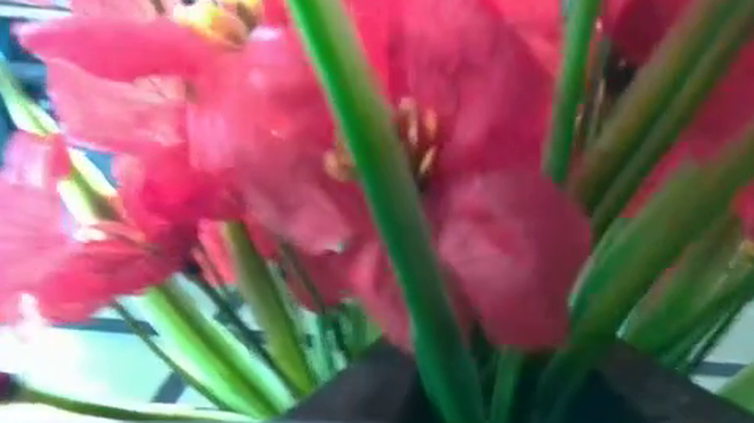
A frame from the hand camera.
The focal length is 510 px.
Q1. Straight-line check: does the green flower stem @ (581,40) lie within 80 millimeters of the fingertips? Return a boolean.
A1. true

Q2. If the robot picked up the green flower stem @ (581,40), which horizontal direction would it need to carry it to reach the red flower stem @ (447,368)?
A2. left

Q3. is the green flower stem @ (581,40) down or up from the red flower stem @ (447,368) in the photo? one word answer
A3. up

